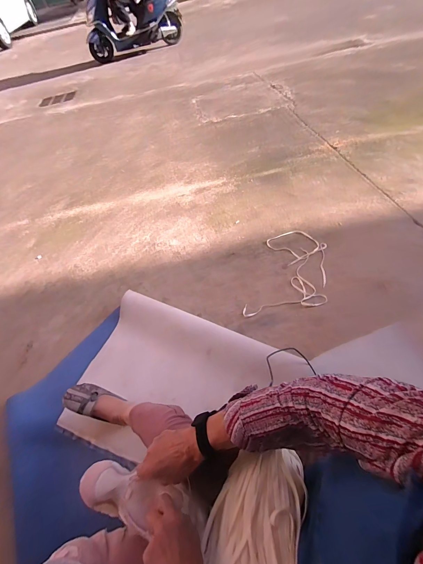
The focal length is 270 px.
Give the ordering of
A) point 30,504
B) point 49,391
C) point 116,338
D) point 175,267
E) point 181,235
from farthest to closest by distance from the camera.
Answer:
point 181,235 > point 175,267 > point 116,338 > point 49,391 > point 30,504

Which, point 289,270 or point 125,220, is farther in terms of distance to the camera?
point 125,220

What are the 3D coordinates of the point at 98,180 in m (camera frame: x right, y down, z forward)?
(-0.910, -0.815, 2.151)

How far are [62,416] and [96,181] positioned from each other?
1.819 m

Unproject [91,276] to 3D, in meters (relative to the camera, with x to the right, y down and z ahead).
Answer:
(-0.639, -0.029, 1.421)

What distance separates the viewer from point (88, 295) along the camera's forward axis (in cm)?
134.8

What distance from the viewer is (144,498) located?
0.461 meters

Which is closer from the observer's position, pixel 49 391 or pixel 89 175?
pixel 49 391

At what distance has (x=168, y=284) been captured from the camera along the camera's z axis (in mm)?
1308

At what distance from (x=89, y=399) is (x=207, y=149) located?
2100mm

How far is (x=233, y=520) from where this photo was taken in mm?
409

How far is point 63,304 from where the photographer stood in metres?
1.337

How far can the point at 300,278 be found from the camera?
118.7 centimetres

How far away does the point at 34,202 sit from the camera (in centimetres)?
210.4

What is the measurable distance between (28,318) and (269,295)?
117.4 centimetres

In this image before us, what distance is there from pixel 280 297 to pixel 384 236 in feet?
2.370

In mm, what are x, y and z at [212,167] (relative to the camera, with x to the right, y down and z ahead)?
(9, -893, 2071)

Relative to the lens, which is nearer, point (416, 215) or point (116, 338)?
point (116, 338)

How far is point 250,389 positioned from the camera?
422 mm

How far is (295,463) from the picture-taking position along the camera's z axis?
0.424m

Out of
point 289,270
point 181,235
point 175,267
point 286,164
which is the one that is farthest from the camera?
point 286,164

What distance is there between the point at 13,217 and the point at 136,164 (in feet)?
3.367

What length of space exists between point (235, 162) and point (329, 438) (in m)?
2.115
